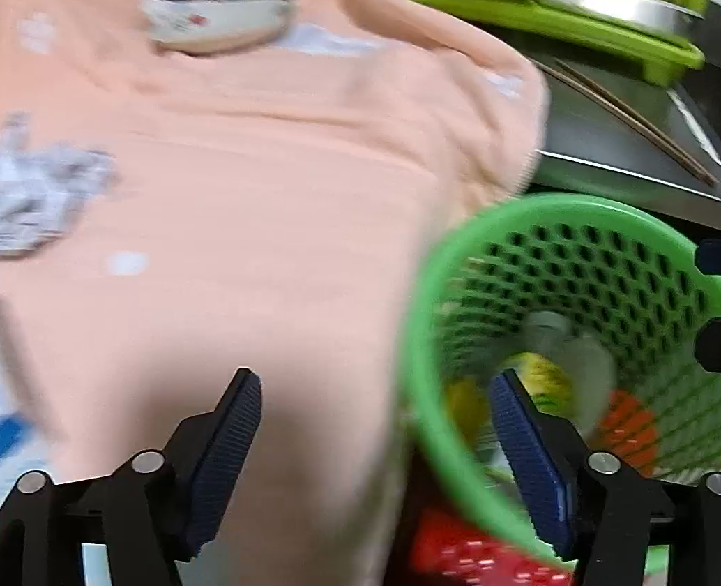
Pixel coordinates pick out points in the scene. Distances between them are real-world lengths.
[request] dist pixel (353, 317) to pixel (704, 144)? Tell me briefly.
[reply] Somewhere around 40.0 centimeters.
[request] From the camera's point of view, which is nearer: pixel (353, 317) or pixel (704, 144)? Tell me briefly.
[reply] Pixel (353, 317) is closest.
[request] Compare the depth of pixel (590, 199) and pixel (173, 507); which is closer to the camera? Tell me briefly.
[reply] Going with pixel (173, 507).
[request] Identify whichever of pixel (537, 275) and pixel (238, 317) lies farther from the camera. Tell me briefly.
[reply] Pixel (537, 275) is further.
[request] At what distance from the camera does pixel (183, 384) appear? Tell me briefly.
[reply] I'd say 18.2 centimeters.
